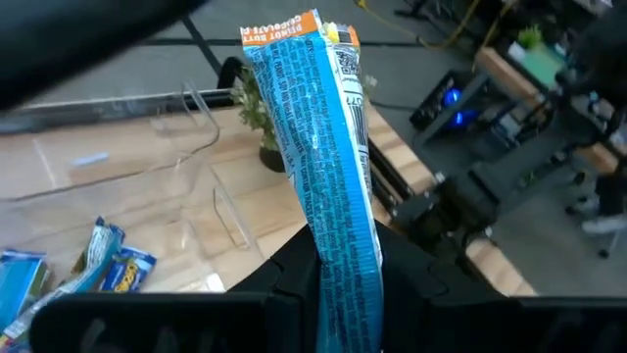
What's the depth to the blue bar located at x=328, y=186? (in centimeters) Around 8.1 cm.
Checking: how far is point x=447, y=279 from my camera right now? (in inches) Around 2.5 in.
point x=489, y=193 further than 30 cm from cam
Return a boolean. True
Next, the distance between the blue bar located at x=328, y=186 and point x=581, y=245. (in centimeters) Around 320.1 cm.
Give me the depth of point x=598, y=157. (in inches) Around 50.4 in.
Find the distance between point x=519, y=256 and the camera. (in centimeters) Around 207.3 cm.
